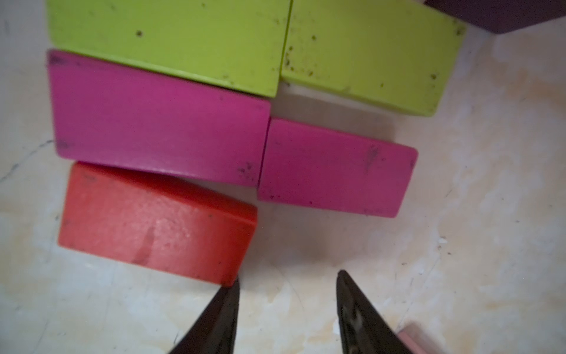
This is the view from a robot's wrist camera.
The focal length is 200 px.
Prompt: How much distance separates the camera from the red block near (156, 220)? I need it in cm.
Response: 6.9 cm.

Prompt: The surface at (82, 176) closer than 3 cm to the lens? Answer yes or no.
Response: No.

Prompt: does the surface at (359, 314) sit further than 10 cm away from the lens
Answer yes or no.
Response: No.

